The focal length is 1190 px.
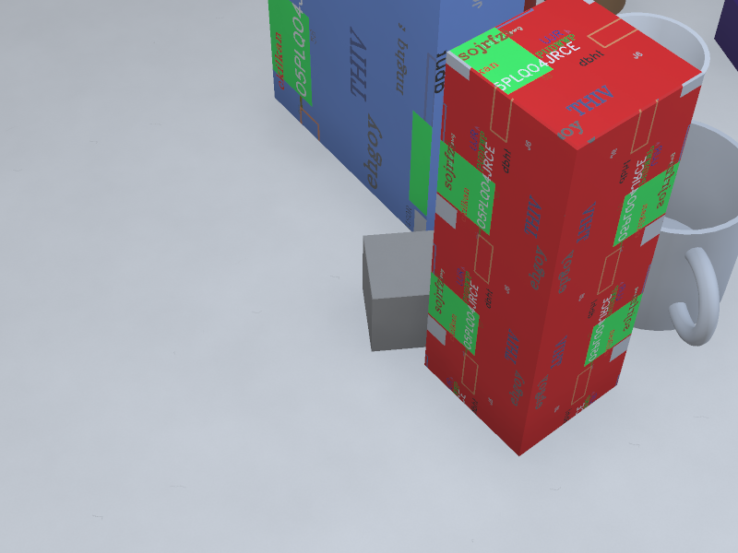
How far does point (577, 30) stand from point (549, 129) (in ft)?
0.203

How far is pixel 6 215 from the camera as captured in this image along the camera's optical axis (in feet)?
2.333

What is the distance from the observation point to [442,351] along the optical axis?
2.015 feet

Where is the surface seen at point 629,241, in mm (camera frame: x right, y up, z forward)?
(115, 16, 525)

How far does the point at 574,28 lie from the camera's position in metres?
0.489

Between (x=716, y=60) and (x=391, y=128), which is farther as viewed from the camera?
(x=716, y=60)

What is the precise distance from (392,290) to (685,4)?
38.0cm

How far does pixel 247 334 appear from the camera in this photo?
0.653 meters

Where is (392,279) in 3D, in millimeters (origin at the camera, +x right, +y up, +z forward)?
(12, -2, 620)

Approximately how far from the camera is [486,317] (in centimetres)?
55.9

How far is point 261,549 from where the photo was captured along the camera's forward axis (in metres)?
0.568

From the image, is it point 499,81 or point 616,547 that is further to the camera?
point 616,547

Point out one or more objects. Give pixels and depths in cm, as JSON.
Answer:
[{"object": "box", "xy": [550, 209], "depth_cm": 47.5}]

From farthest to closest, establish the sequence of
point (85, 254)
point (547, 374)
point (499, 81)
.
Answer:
point (85, 254), point (547, 374), point (499, 81)

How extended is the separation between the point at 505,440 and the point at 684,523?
0.312 ft

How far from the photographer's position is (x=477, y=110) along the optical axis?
1.581ft

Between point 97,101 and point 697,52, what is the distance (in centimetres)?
38.0

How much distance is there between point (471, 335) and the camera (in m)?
0.579
